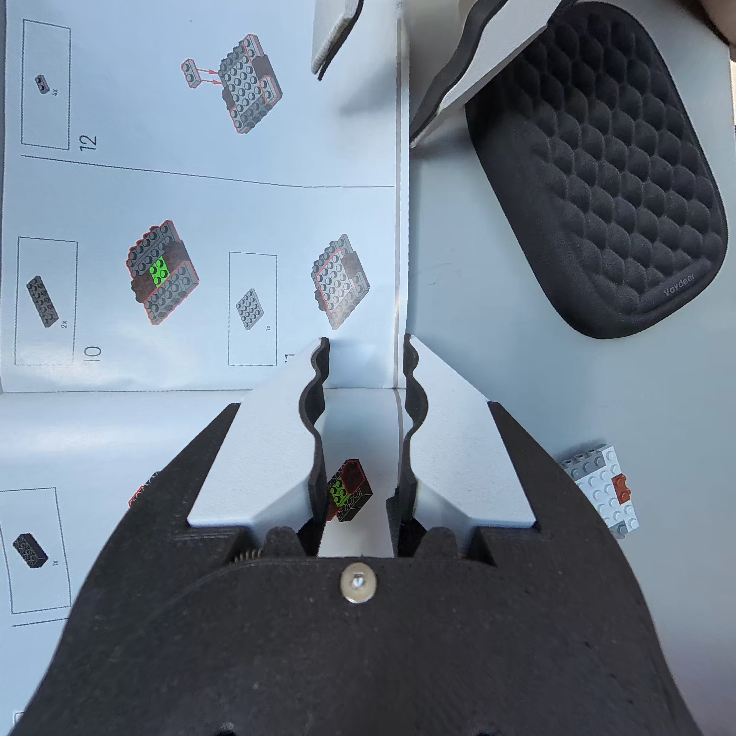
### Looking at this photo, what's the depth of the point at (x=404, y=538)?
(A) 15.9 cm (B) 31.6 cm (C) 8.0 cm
(A)

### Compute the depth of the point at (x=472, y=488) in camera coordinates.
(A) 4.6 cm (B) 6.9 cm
(B)

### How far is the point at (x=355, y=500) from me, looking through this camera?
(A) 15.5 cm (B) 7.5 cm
(A)

